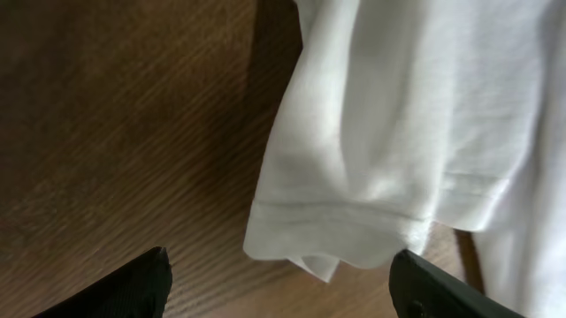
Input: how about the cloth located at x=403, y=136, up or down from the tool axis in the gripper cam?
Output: up
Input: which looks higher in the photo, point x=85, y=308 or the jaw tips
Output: the jaw tips
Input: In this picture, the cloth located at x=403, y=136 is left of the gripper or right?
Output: right
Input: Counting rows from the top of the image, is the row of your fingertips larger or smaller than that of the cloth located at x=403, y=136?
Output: larger
